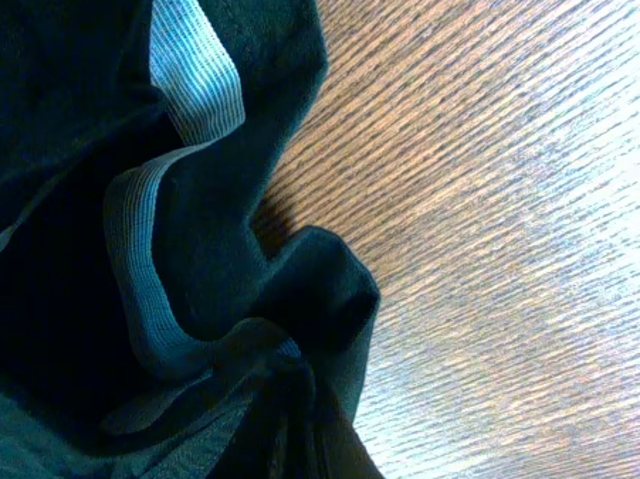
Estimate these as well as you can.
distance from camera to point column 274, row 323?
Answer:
About 12.9 centimetres from the camera.
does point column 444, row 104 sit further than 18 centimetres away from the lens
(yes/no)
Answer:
No
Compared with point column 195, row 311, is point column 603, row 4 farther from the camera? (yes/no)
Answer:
No
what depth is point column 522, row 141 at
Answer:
It's roughly 10.5 centimetres from the lens.
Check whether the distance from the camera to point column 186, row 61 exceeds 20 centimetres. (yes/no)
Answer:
No
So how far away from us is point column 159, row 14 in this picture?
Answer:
Roughly 10.8 centimetres.
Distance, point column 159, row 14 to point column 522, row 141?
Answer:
Approximately 9.0 centimetres.
